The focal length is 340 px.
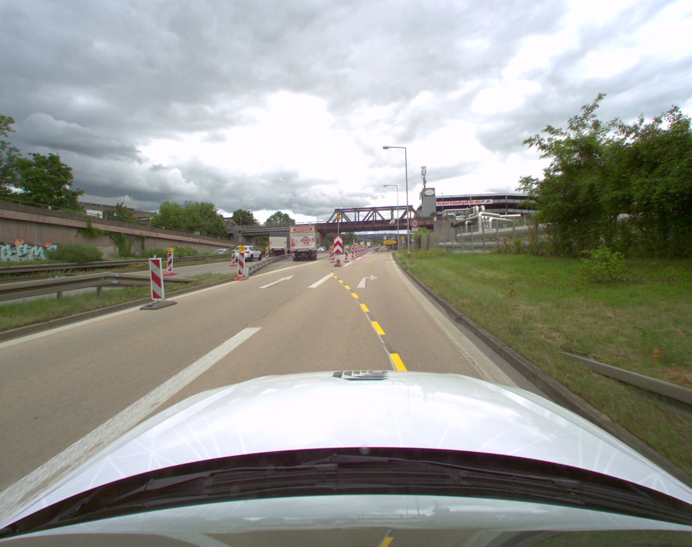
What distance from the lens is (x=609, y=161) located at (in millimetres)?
11261

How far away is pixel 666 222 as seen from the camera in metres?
10.6

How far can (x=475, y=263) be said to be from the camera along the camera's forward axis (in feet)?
57.6

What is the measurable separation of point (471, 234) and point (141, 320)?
26149mm

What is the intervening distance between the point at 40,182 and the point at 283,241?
28.1 metres

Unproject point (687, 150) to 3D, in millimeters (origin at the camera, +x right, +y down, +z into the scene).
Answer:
(9829, -3477, 9104)

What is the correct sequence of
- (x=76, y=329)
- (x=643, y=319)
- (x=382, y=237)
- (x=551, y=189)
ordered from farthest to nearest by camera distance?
(x=382, y=237) > (x=551, y=189) > (x=76, y=329) > (x=643, y=319)

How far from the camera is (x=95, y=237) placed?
115 feet

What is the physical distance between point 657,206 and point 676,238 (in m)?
1.23

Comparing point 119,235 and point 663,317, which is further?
point 119,235

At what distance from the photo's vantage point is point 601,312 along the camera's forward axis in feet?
18.9

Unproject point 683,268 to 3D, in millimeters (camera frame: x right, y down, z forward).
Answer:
(9451, -154, 9131)

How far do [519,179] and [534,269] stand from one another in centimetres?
506

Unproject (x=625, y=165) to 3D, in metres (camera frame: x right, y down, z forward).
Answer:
(9.32, -3.56, 10.64)

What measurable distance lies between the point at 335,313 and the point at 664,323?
5679 mm

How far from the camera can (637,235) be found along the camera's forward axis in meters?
11.8

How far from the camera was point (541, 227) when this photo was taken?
712 inches

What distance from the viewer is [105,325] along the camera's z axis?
698 cm

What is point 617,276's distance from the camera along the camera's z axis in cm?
953

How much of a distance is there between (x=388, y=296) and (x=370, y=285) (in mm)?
2826

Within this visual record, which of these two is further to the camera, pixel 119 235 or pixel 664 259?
pixel 119 235

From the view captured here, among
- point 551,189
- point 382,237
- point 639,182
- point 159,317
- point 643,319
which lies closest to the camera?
point 643,319

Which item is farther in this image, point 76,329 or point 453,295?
point 453,295
